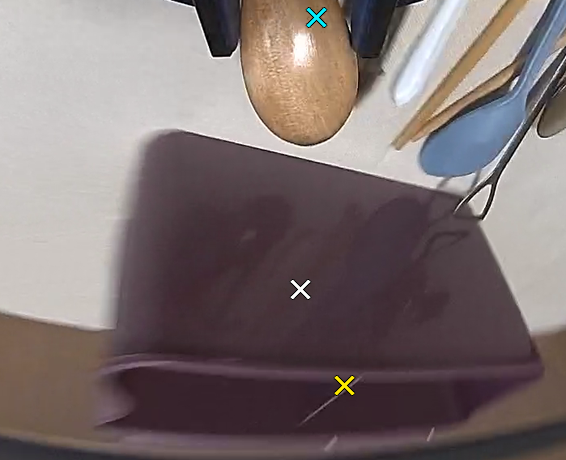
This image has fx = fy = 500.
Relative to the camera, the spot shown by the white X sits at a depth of 17.2cm.
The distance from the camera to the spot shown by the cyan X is 11.3cm.
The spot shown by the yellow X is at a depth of 23.8cm.
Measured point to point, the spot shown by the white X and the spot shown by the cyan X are 9.3cm apart.
